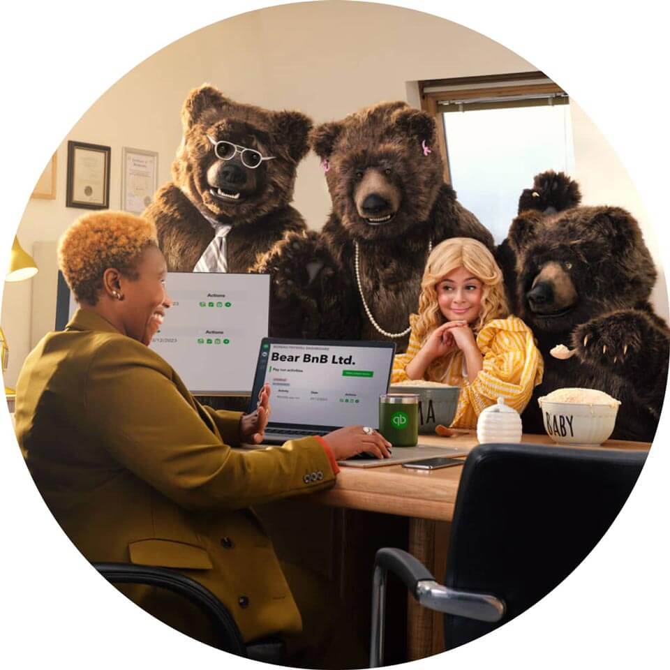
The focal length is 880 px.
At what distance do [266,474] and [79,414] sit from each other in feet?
1.05

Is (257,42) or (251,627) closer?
(251,627)

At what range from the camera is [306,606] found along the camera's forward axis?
1698mm

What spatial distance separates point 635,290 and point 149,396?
1.15m

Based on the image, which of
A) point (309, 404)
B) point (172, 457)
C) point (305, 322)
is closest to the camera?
point (172, 457)

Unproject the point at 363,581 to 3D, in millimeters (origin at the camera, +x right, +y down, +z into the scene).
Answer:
(67, 584, 2088)

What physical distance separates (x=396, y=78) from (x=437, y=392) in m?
0.85

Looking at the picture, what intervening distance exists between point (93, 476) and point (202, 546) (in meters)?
0.22

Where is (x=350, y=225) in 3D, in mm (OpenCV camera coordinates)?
(42, -294, 2361)

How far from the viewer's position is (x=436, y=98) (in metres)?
2.27

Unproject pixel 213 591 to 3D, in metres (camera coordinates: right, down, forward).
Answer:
(-0.20, 0.42, 1.43)

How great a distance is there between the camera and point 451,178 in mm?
2236

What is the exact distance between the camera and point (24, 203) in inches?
82.0

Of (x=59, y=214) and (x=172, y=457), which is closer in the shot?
(x=172, y=457)

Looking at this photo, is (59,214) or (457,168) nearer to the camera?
(457,168)

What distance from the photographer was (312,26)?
2424 mm

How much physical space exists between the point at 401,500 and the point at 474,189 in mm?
1012

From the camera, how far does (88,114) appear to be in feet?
8.83

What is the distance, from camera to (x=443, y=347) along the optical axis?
7.30 feet

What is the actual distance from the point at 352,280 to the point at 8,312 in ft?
3.55

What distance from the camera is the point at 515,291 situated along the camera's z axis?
7.06 ft

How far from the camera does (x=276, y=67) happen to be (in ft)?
8.14

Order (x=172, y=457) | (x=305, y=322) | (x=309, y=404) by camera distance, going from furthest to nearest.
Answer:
(x=305, y=322) → (x=309, y=404) → (x=172, y=457)
